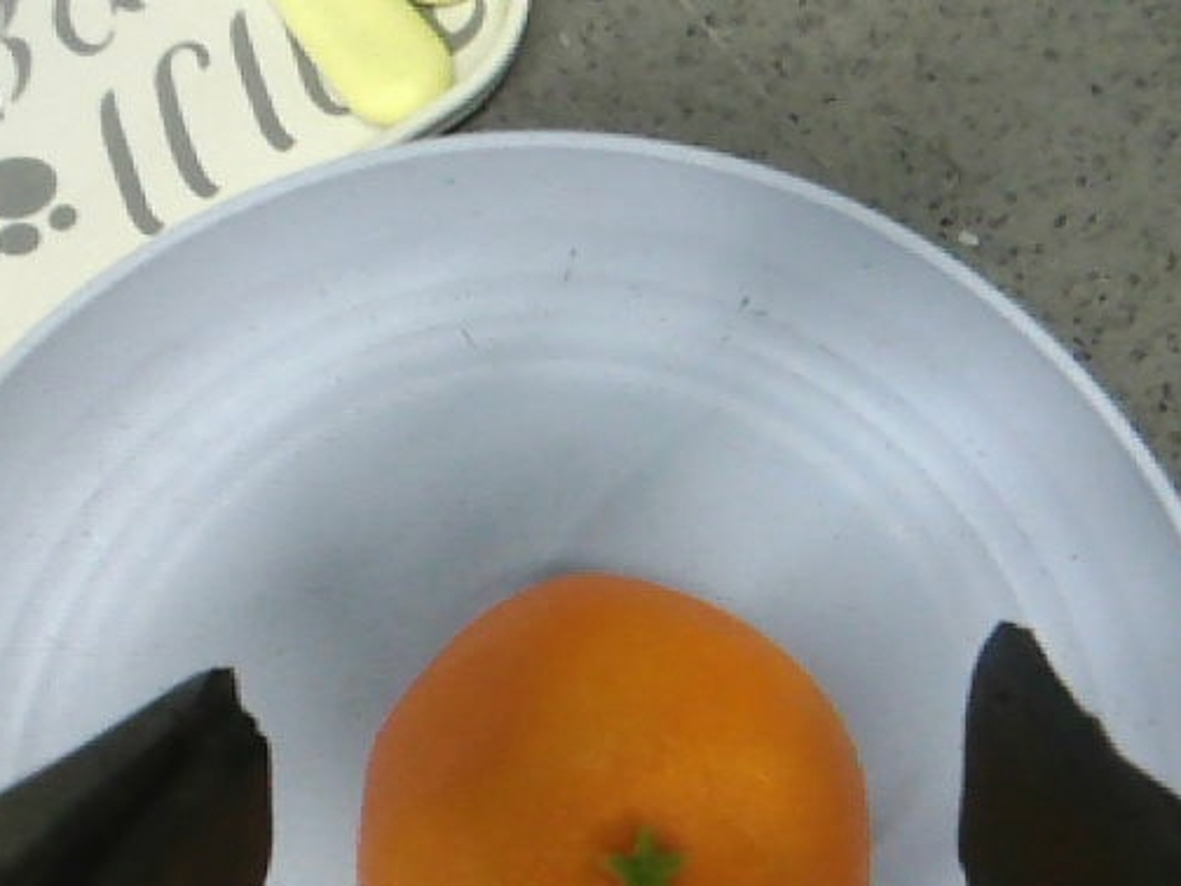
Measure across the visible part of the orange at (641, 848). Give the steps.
Actual size ≈ 6.8 cm
Edges: (362, 848), (868, 848)
Apparent size = 868 - 362 = 506 px
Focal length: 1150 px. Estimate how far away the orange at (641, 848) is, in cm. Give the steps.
Distance = focal length × actual size / apparent size = 1150 × 6.8 / 506 = 15.5 cm
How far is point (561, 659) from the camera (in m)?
0.15
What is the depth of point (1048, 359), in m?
0.19
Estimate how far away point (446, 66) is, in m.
0.22
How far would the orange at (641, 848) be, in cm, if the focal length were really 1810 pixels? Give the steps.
Distance = focal length × actual size / apparent size = 1810 × 6.8 / 506 = 24.3 cm
